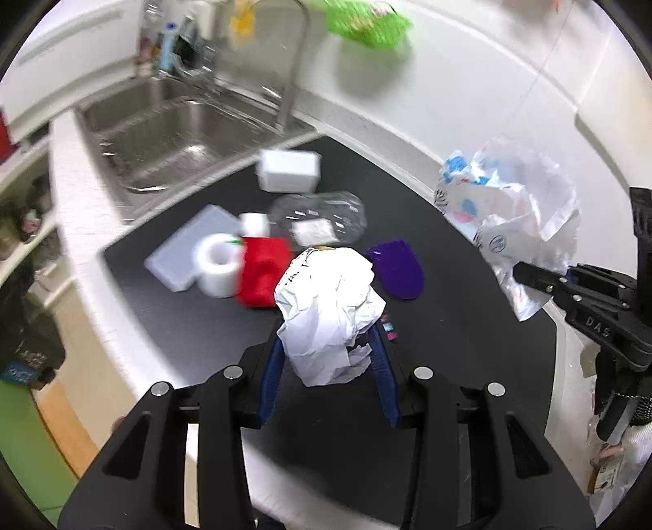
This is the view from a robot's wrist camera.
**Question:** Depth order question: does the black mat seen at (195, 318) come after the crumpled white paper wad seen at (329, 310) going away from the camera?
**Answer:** Yep.

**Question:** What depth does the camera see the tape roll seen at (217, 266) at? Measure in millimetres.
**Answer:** 196 millimetres.

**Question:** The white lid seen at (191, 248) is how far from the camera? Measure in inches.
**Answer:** 9.3 inches.

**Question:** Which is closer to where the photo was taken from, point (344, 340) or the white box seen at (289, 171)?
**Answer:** Point (344, 340).

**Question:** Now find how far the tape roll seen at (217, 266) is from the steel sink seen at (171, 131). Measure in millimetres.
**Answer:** 530 millimetres.

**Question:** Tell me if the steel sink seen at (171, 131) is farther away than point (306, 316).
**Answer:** Yep.

